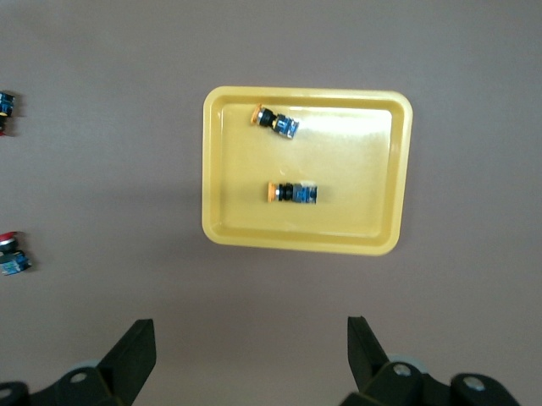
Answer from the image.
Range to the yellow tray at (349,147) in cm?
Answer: 54.9 centimetres
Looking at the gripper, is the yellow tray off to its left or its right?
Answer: right
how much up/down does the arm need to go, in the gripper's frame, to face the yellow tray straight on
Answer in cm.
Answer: up: 10.9 centimetres
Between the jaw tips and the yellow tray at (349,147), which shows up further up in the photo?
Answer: the yellow tray at (349,147)
